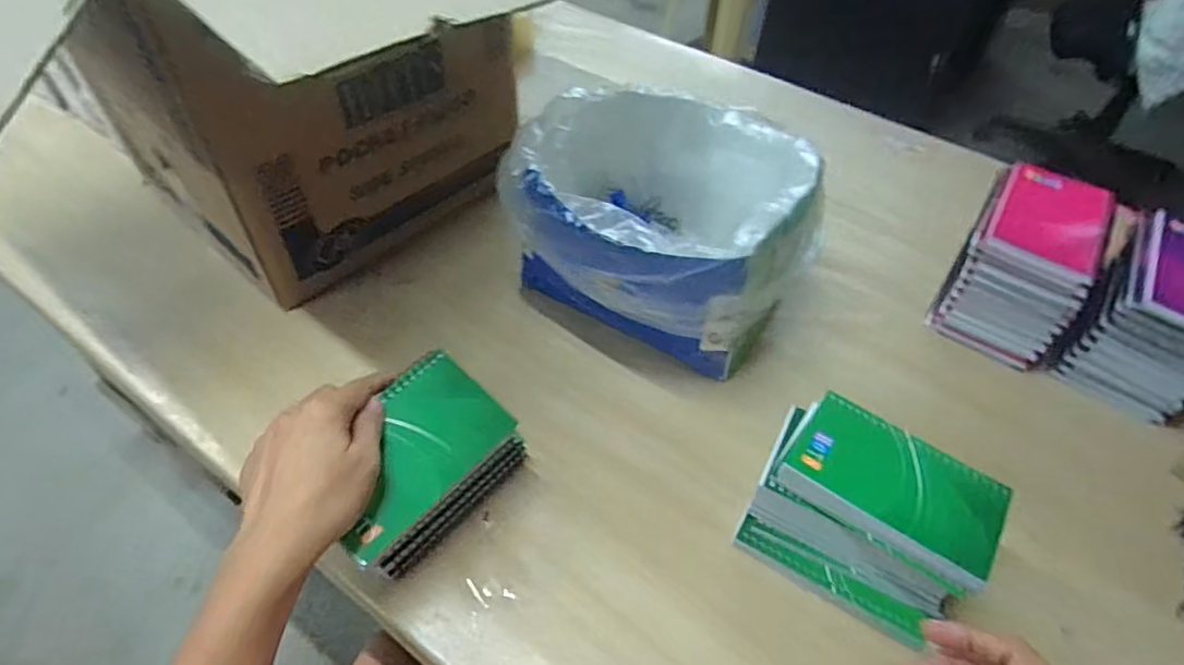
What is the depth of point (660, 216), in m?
0.494
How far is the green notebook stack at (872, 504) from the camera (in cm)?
43.1
